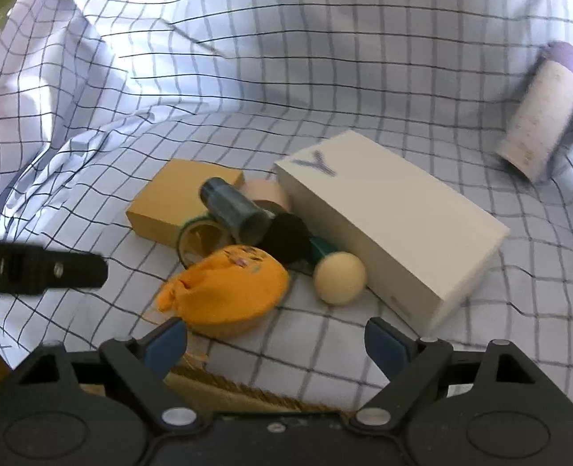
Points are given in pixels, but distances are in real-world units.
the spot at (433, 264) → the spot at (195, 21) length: 42 cm
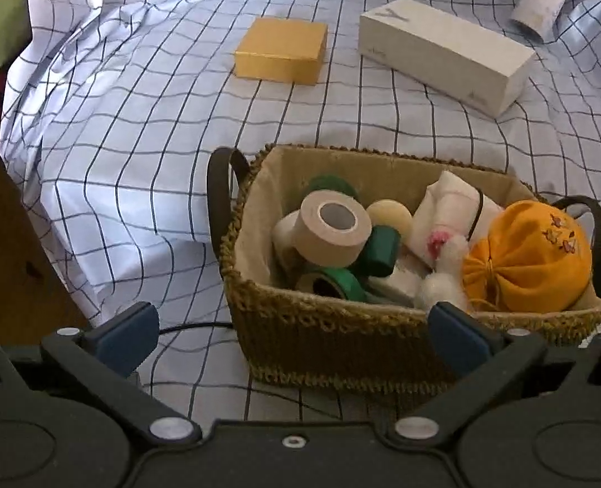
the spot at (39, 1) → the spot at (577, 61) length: 66 cm
